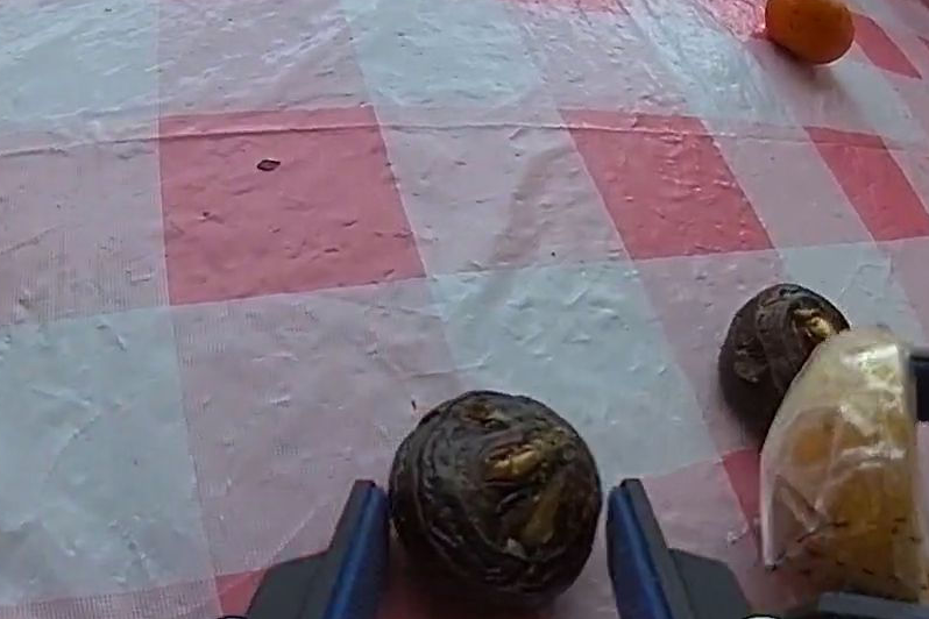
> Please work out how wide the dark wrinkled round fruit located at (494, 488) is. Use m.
0.037 m
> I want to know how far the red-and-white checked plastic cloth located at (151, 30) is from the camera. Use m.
0.174 m
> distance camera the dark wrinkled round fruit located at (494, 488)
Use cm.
11.5 cm
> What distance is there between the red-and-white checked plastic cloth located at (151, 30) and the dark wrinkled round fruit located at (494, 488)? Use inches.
6.3 in
